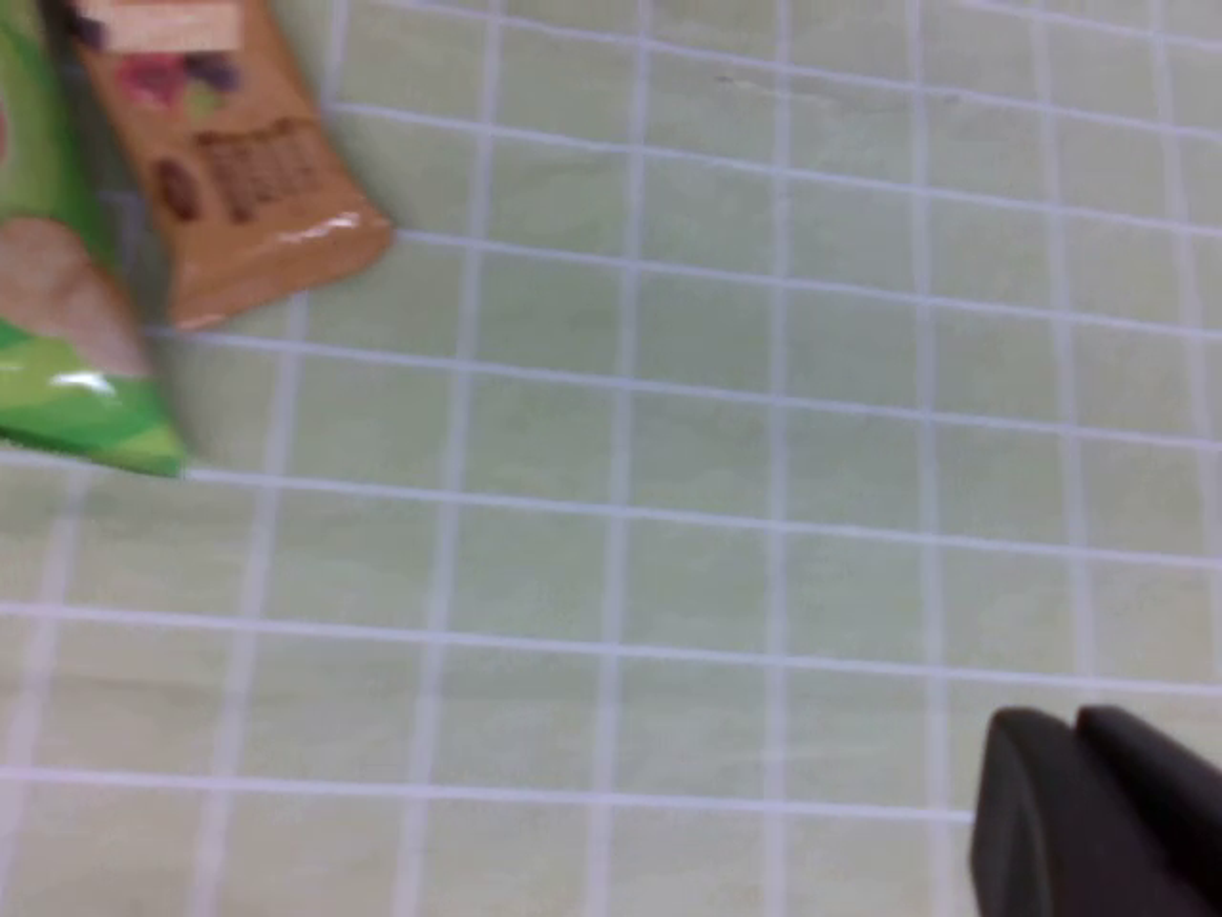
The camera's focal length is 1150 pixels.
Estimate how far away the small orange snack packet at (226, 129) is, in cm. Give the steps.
Actual size ≈ 5.2 cm
Opposite edges: (132, 164), (312, 99)
Size in pixels = √((312 - 132)² + (164 - 99)²) = 191 px
Depth = focal length · actual size / size in pixels = 1150 · 5.2 / 191 = 31.3 cm
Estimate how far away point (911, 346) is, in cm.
36.8
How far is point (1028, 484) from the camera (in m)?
0.362
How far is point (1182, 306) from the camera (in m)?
0.395
